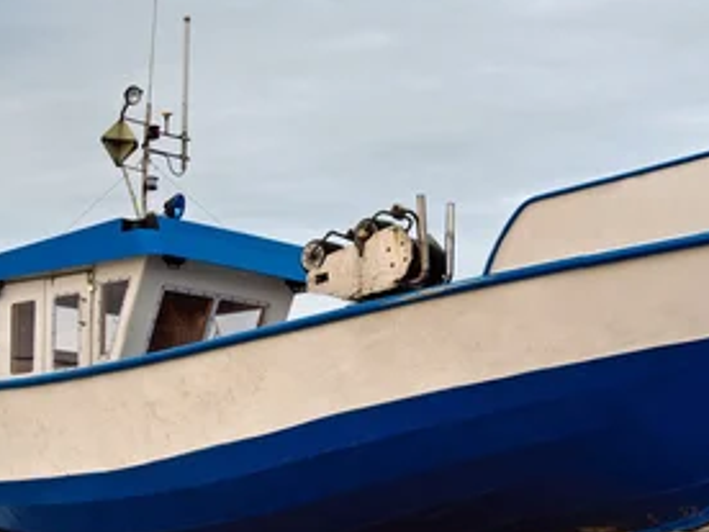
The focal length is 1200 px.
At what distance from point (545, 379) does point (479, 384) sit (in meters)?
0.35

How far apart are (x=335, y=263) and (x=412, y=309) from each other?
87 centimetres

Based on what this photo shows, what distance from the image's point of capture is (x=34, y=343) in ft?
30.1

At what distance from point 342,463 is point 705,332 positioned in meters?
2.05

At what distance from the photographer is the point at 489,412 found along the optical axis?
20.4 ft

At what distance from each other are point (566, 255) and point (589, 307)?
93 cm

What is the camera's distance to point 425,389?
20.7ft

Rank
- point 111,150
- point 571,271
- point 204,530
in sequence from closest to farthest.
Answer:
point 571,271
point 204,530
point 111,150

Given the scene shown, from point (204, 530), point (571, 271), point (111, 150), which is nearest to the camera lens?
point (571, 271)

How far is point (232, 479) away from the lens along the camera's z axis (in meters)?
6.95

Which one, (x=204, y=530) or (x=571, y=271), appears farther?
(x=204, y=530)

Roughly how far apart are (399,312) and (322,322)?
454 mm

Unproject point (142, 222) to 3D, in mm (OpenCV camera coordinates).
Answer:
(-1502, -307, 8523)

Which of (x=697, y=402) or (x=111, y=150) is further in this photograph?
(x=111, y=150)

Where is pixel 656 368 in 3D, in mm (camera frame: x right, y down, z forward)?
(1532, 523, 6062)

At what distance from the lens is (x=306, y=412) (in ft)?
21.7

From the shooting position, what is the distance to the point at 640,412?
612 centimetres

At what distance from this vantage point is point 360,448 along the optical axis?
21.3 ft

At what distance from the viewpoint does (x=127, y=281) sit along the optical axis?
28.1 ft

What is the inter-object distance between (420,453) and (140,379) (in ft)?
6.28

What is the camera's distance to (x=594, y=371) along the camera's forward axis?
6.09 m

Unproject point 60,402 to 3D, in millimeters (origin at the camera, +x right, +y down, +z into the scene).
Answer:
(-1904, 883, 7782)

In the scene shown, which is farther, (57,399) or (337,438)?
(57,399)
